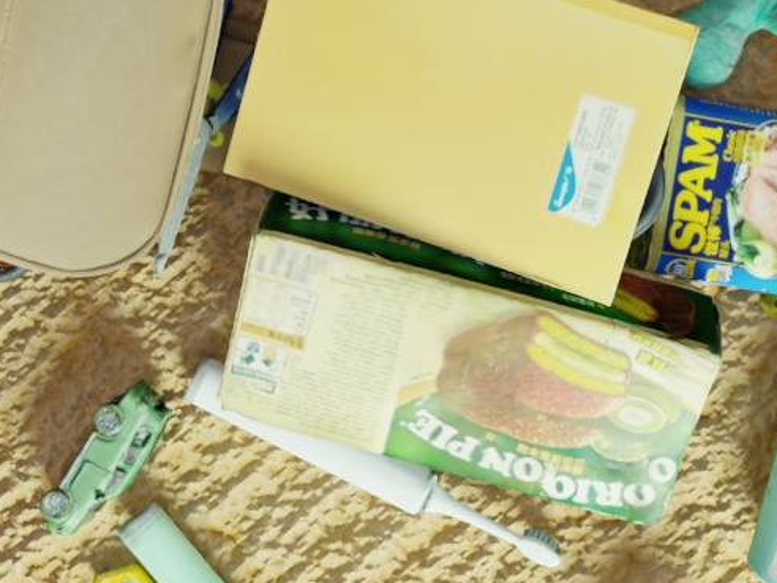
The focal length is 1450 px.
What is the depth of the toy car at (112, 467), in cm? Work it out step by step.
Opposite edges: (151, 387), (57, 535)
True size ≈ 9.3 cm
Size in pixels = sqrt((151 - 57)^2 + (535 - 387)^2) = 175 px
Distance = focal length * true size / size in pixels = 1450 * 9.3 / 175 = 77.1 cm
